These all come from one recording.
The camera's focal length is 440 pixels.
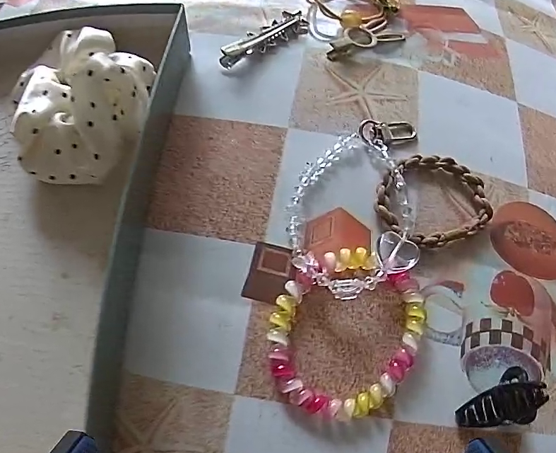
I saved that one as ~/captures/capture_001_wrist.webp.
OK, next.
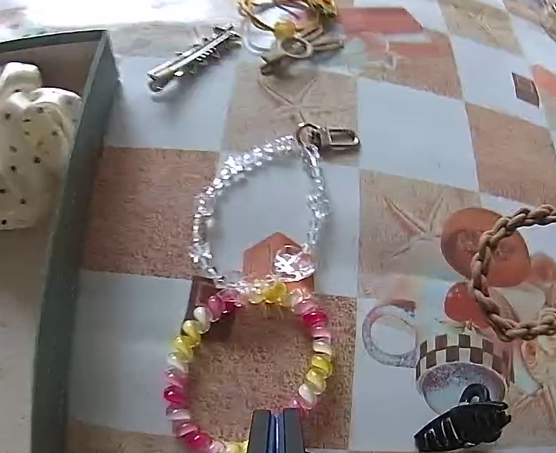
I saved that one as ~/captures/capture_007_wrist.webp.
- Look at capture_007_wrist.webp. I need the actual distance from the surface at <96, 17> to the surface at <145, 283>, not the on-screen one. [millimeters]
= 187
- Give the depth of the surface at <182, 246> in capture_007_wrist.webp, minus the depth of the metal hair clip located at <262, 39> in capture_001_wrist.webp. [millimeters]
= -47
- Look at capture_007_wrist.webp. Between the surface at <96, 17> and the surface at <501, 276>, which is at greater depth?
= surface at <96, 17>
